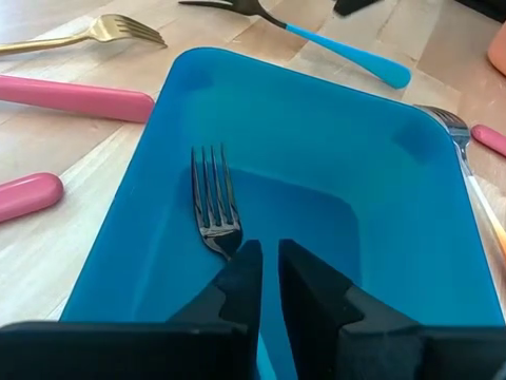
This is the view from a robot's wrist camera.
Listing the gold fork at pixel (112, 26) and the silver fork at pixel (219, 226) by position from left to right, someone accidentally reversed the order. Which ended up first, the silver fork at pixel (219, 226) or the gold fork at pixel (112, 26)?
The silver fork.

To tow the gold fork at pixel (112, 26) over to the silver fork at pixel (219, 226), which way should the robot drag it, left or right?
Right.

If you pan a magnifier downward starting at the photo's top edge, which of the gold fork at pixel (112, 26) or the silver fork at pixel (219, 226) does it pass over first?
The gold fork.

